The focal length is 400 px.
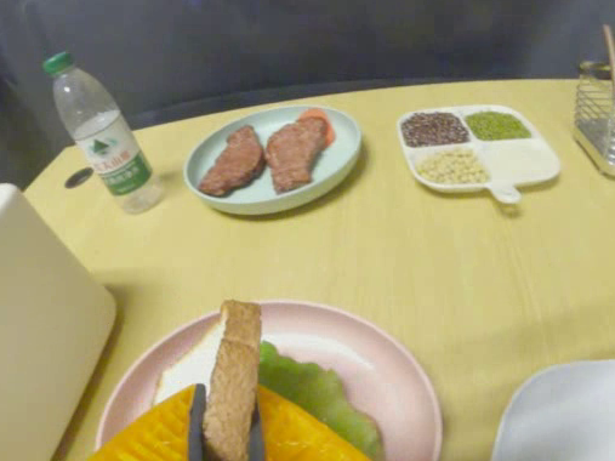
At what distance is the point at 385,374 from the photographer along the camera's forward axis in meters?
0.233

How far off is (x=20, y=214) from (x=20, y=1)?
727mm

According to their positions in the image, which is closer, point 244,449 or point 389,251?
point 244,449

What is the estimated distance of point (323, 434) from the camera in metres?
0.109

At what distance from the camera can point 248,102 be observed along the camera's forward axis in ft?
2.353

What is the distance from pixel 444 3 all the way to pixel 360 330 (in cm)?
57.6

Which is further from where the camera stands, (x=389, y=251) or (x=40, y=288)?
(x=389, y=251)

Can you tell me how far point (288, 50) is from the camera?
634mm

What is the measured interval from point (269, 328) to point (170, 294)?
0.392 ft

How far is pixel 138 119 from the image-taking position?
2.450 feet

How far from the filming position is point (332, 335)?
26.2cm

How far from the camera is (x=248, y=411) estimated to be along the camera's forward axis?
113mm

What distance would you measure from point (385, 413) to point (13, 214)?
0.283 m

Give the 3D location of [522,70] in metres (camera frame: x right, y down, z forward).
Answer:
(0.383, -0.304, 0.557)

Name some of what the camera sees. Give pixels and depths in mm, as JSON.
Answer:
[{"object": "yellow table", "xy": [536, 267], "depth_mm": 284}, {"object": "pink plate", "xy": [379, 364], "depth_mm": 239}, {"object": "upright bread slice", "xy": [233, 388], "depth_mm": 119}]

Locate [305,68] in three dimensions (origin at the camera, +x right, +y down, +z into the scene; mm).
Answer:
(7, -329, 656)

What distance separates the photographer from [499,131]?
40.3cm

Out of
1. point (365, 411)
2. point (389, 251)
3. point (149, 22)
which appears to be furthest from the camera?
point (149, 22)
